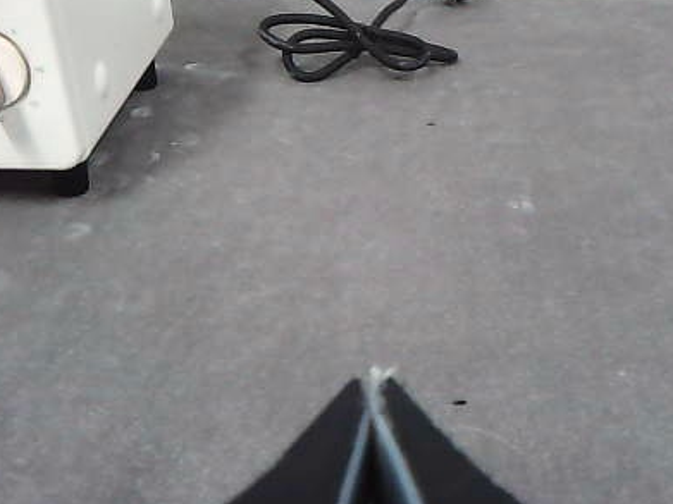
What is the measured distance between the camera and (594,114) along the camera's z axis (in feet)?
1.630

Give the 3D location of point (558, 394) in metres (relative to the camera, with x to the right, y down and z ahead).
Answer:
(0.084, 0.054, 0.290)

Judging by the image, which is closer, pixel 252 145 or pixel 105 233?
pixel 105 233

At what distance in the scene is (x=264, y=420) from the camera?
0.282m

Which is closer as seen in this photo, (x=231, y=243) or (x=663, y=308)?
(x=663, y=308)

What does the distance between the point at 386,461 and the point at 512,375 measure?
206 millimetres

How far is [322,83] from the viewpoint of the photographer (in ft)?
1.777

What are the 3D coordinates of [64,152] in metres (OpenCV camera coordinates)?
(-0.128, -0.047, 0.375)

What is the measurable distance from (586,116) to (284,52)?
0.209m

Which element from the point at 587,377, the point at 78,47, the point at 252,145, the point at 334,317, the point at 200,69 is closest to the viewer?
the point at 587,377

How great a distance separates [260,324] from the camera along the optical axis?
326mm

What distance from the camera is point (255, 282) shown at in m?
0.349

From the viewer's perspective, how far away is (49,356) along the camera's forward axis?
31.1cm

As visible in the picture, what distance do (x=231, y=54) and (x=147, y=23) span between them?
0.115 meters

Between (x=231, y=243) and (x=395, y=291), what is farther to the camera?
(x=231, y=243)

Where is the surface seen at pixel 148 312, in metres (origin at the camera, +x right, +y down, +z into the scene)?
(-0.079, 0.026, 0.333)

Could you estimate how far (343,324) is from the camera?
325 millimetres

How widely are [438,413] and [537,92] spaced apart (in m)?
0.315

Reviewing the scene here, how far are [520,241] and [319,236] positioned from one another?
0.099 m

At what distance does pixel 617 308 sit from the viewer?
331 mm

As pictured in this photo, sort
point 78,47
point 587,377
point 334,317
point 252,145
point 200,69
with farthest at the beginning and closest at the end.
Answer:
point 200,69
point 252,145
point 78,47
point 334,317
point 587,377

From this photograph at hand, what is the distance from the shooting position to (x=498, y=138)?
0.470 meters

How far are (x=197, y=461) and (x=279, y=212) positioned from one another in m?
0.163
